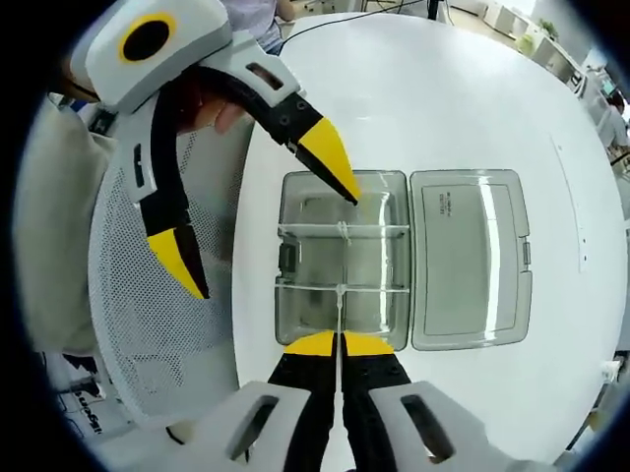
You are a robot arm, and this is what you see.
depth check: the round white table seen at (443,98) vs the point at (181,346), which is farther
the round white table seen at (443,98)
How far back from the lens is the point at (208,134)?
about 22.5 centimetres
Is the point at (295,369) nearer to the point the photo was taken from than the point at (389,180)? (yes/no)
yes
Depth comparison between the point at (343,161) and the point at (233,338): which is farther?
the point at (233,338)
